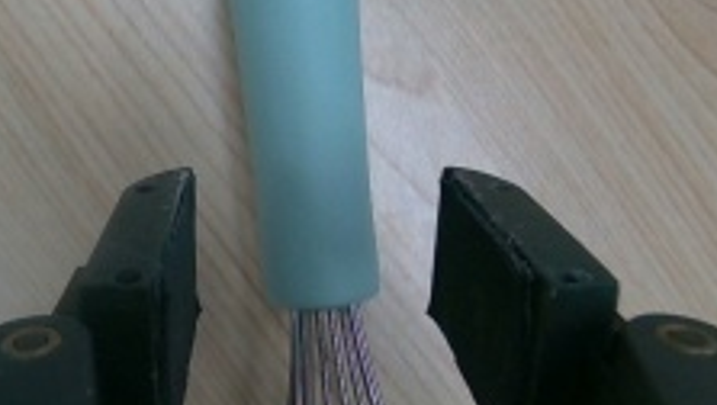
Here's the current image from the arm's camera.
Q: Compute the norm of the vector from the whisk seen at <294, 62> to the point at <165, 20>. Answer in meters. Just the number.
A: 0.033
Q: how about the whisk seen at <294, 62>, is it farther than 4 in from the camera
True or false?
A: True.
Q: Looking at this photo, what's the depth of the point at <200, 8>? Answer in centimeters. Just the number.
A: 13.7
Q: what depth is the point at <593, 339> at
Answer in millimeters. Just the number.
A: 78
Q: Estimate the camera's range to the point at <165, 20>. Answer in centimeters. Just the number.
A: 13.6
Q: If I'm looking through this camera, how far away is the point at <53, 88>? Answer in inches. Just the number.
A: 5.2
